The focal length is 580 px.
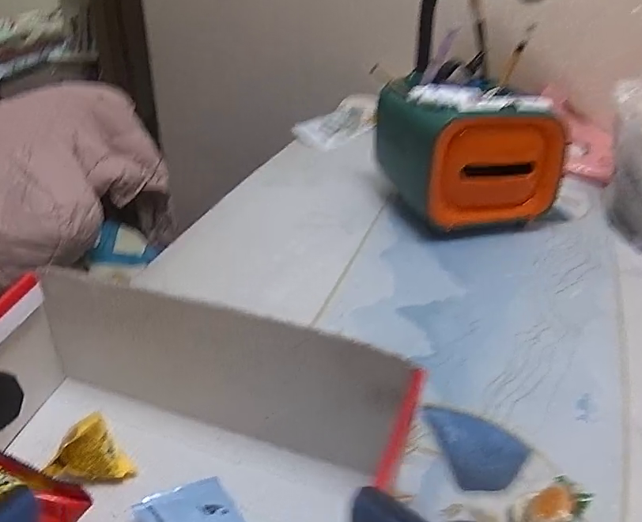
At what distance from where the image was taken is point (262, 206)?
0.692 m

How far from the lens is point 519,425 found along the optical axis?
42.8 cm

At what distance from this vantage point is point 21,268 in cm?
88.2

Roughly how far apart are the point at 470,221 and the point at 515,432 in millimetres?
269

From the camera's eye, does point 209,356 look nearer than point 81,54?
Yes

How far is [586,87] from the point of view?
3.170 ft

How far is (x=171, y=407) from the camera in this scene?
41.3 cm

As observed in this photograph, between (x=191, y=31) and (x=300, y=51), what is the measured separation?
0.246 m

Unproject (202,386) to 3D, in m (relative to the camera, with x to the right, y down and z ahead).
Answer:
(-0.081, 0.086, 0.391)

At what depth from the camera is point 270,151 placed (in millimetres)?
1268

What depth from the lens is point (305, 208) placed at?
2.260ft

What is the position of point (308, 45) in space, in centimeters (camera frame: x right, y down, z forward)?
(-0.9, -42.5, 111.1)

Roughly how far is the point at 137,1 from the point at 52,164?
1.877 m

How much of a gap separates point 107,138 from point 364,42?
51.8cm

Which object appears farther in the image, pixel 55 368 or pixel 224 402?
pixel 55 368

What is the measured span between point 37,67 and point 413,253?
123.98 inches

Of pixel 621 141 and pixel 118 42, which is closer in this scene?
pixel 621 141

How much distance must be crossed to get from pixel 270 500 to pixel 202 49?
1.054 metres

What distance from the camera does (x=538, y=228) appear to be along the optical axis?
68.3cm

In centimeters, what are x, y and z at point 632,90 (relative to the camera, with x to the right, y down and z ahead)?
(39.5, -22.2, 64.2)

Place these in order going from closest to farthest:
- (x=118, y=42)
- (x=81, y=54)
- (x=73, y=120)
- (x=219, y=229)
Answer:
(x=219, y=229), (x=73, y=120), (x=118, y=42), (x=81, y=54)

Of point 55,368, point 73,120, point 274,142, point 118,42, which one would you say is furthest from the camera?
point 118,42

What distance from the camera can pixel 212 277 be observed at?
0.568m
